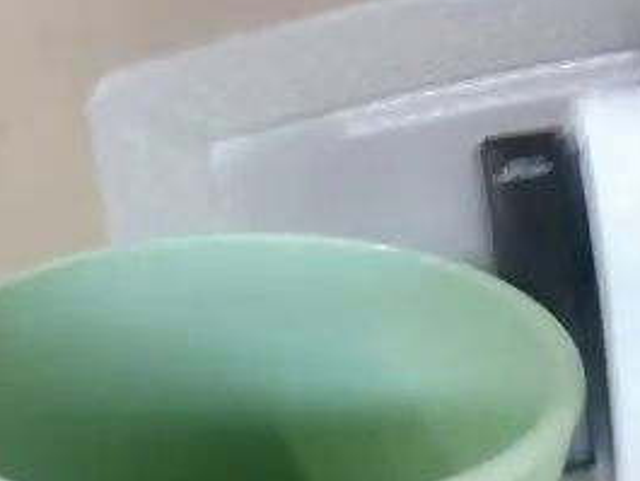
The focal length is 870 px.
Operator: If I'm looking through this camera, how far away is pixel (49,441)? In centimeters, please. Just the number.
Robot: 13.1
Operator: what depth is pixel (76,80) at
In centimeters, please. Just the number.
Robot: 37.6
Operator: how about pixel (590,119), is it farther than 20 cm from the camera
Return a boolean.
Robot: True
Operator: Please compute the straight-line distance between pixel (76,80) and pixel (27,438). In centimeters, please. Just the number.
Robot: 27.7
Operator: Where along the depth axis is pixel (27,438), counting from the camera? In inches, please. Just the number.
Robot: 5.0
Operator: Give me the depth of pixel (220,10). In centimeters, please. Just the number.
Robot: 36.1
